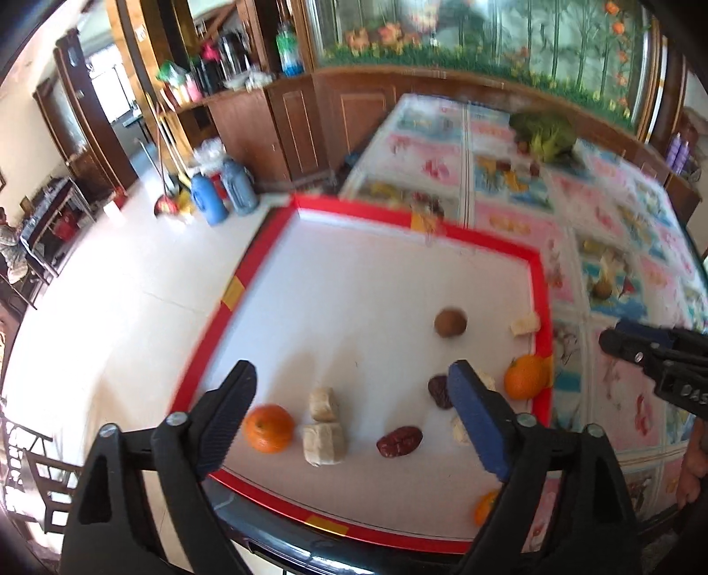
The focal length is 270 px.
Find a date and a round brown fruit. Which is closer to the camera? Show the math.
Date: pixel (404, 440), depth ≈ 15.2 cm
Round brown fruit: pixel (451, 322), depth ≈ 18.8 cm
Compare the depths: 15.2 < 18.8
Closer to the camera: date
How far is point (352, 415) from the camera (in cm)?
17.4
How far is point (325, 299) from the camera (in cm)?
22.7
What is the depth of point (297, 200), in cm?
26.9
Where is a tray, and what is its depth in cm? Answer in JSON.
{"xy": [337, 292], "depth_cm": 23.1}
